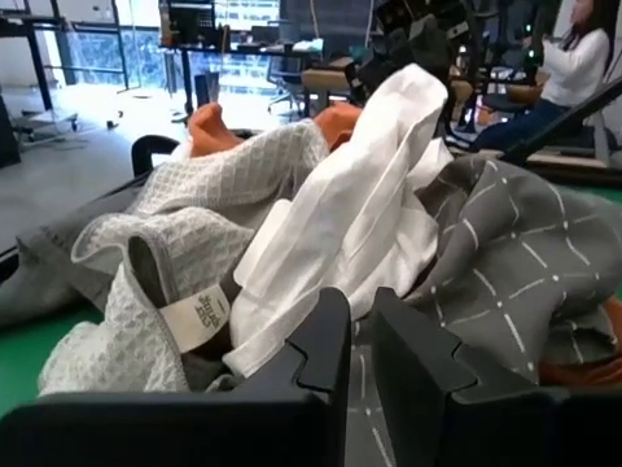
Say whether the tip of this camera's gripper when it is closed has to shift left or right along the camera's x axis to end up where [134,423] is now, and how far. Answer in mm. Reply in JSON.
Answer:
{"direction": "left", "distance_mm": 27}

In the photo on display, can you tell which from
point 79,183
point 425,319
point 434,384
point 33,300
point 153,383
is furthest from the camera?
point 79,183

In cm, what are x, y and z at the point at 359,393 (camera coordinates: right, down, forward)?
(2.4, 7.9, 20.5)

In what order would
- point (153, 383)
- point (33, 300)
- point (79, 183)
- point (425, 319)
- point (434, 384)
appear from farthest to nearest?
point (79, 183) → point (33, 300) → point (153, 383) → point (425, 319) → point (434, 384)

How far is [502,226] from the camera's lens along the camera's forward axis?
0.851ft

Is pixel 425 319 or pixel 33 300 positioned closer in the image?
pixel 425 319

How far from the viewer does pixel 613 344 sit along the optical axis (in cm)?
29.5

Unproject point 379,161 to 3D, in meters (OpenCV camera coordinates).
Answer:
(0.043, -0.045, 0.264)

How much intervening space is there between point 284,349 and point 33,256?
398 mm

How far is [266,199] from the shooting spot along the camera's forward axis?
1.038 feet

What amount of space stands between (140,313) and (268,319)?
7.2 cm

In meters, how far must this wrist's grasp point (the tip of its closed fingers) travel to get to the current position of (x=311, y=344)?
0.04

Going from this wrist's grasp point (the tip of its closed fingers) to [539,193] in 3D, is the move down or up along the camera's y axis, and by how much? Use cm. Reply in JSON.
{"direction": "up", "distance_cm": 4.6}

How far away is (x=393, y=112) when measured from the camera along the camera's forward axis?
291 millimetres

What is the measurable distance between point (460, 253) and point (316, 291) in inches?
3.49

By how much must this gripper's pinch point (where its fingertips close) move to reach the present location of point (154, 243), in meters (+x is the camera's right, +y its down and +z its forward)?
(-0.095, -0.015, 0.116)

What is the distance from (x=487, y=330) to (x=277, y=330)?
0.383ft

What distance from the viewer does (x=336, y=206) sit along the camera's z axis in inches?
9.80

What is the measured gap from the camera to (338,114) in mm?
373

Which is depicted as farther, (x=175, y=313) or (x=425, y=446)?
(x=175, y=313)

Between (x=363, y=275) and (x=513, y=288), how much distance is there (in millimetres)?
88

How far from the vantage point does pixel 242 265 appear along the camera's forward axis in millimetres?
247

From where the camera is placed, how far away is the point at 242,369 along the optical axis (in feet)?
0.76

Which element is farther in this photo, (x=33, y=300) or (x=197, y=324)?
(x=33, y=300)

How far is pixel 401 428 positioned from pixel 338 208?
0.18m

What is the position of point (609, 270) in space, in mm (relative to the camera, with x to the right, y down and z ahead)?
(188, 23, 258)

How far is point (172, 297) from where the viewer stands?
9.35 inches
